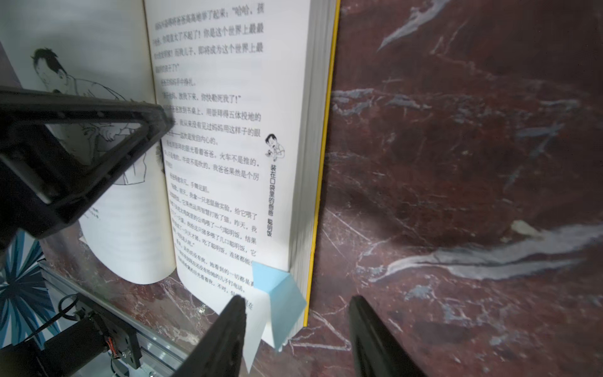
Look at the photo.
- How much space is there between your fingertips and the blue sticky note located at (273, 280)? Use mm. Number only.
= 36
